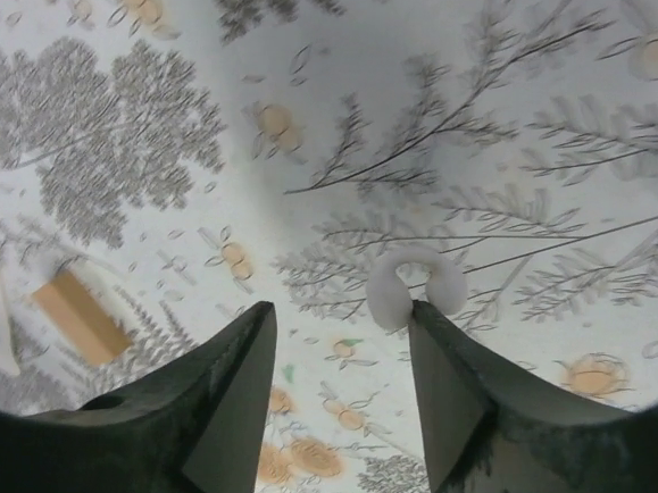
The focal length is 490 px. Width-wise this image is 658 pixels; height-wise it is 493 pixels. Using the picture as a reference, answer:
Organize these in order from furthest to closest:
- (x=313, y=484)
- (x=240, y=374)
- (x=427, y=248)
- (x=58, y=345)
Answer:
(x=58, y=345), (x=313, y=484), (x=427, y=248), (x=240, y=374)

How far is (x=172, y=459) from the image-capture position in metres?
0.064

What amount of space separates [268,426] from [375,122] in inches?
6.69

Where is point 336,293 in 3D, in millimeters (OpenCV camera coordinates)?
(3, 18, 185)

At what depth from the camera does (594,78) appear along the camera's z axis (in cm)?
11.7

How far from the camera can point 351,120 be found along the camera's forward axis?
0.486ft

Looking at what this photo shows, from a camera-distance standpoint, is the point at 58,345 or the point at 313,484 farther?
the point at 58,345

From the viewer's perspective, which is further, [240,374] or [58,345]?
[58,345]

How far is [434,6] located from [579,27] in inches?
1.37

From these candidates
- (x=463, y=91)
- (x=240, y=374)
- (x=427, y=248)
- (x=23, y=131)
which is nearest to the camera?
(x=240, y=374)

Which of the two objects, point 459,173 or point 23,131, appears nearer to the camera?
point 459,173

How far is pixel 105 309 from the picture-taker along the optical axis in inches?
10.04

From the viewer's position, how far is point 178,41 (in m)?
0.159

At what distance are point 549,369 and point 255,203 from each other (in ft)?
0.385

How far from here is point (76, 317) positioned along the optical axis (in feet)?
0.812

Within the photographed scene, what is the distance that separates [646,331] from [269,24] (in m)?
0.143

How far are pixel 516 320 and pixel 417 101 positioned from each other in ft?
0.255

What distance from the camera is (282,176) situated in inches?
6.65

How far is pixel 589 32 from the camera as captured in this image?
0.369ft

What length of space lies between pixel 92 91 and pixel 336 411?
0.540 feet

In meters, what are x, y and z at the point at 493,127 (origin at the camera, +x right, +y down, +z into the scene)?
(0.045, -0.032, 0.132)

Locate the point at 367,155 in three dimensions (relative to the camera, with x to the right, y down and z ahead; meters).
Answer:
(0.012, -0.028, 0.151)

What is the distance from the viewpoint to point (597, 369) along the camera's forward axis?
0.155 meters
